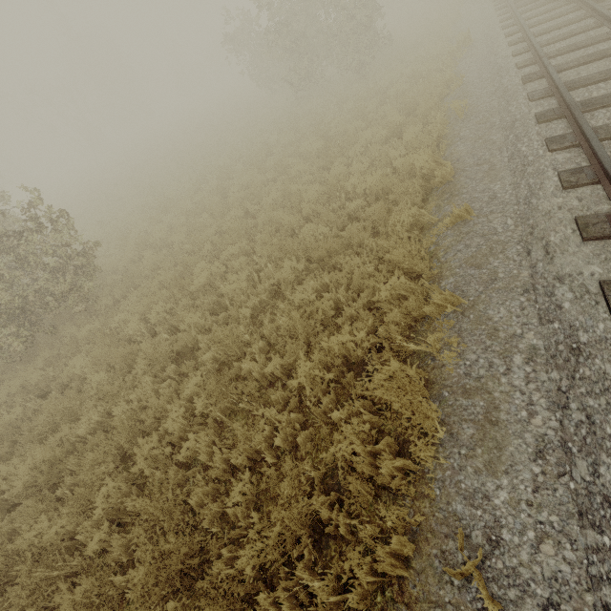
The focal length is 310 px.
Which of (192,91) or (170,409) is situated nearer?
(170,409)

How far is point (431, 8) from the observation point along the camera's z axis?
21.7 meters

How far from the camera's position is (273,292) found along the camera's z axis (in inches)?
265

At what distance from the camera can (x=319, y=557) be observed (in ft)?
10.7

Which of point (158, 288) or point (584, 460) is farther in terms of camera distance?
point (158, 288)

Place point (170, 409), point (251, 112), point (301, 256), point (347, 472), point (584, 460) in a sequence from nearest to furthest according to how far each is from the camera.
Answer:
point (584, 460)
point (347, 472)
point (170, 409)
point (301, 256)
point (251, 112)

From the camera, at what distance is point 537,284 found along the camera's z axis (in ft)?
12.5

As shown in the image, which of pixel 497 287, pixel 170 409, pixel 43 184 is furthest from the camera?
pixel 43 184

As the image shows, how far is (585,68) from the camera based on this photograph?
6816 mm

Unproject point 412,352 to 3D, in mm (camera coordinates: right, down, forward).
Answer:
(1505, 662, 4281)

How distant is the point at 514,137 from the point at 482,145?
572 mm

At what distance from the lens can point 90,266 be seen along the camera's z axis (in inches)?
342

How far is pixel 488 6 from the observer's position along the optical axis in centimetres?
1459

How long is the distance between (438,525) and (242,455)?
243cm

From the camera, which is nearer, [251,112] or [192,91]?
[251,112]

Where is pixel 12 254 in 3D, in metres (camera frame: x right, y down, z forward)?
(-7.68, -1.34, 8.02)

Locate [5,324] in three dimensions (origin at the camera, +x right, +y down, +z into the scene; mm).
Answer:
(-7770, 482, 7906)

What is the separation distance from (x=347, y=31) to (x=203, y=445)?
2024cm

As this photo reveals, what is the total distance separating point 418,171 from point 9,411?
10.5 meters

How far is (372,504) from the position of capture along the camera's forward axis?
11.0 ft

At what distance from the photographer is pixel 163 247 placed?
10969mm

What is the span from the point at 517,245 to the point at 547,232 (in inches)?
14.3
